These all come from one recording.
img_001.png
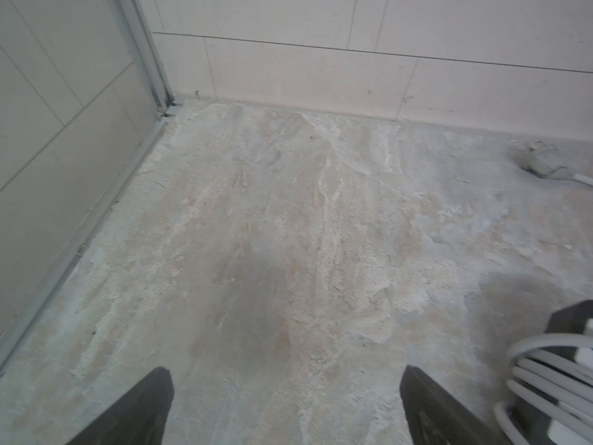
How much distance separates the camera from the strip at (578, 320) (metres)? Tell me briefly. Approximately 0.175 m.
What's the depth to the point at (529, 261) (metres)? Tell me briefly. 0.251 m from the camera.
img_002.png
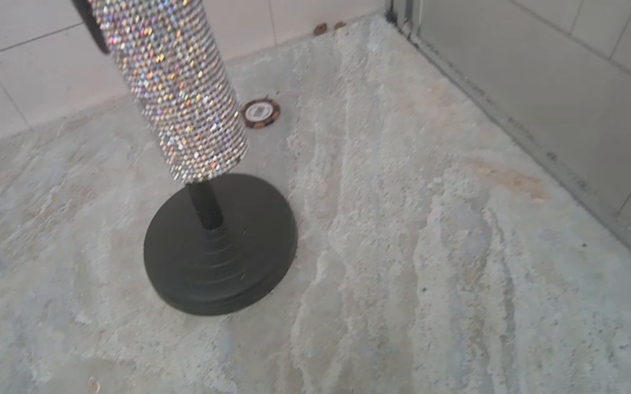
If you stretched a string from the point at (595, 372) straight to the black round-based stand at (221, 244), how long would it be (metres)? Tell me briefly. The distance is about 0.221 m.
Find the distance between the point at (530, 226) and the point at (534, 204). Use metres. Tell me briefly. It's about 0.020 m.
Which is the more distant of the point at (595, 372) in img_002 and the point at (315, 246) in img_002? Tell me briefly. It's the point at (315, 246) in img_002.
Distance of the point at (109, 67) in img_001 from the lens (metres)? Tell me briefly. Its depth is about 0.297 m.
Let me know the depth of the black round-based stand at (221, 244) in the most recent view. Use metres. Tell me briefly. 0.278 m from the camera.
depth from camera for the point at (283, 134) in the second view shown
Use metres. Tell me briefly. Depth: 0.378 m.
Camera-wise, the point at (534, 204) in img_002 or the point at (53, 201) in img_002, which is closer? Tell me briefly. The point at (534, 204) in img_002 is in front.
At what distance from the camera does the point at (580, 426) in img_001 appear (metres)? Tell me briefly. It's about 0.142 m away.
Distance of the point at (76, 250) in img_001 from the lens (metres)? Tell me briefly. Estimated at 0.264 m.
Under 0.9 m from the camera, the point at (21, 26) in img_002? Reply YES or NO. YES
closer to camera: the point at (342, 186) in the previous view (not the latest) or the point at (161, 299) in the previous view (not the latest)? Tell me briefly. Looks like the point at (161, 299) in the previous view (not the latest).
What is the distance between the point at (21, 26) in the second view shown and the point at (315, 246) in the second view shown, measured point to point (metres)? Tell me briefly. My estimate is 0.364 m.
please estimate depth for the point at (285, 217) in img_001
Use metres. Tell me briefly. It's roughly 0.272 m from the lens.
